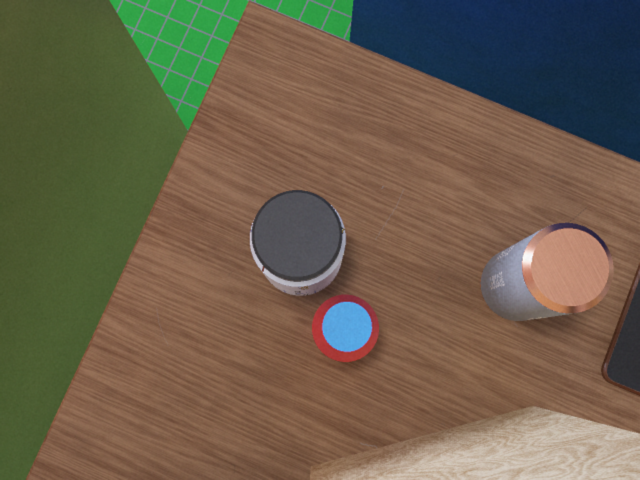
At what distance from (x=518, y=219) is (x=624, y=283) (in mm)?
90

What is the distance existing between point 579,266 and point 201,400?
0.28m

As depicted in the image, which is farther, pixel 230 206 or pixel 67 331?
pixel 67 331

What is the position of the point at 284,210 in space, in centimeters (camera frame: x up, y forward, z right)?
(1.8, 50.4, -2.2)

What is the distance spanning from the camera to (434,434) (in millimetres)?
586

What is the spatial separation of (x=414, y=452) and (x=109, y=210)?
692mm

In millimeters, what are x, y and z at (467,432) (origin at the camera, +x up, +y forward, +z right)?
(-129, 554, 98)

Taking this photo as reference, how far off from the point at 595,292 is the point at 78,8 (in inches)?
21.29

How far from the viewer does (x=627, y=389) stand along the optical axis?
59.3 centimetres

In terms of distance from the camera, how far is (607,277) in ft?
1.56

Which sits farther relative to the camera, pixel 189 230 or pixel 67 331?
pixel 67 331

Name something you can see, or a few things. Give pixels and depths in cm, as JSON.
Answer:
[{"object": "bottle", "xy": [345, 328], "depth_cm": 50.3}]

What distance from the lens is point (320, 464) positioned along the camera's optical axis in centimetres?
58.9

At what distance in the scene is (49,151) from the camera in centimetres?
83.9

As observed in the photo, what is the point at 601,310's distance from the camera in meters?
0.61

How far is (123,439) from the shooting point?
1.953 feet

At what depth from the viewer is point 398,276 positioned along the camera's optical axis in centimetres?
61.1

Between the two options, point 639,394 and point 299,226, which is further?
point 639,394
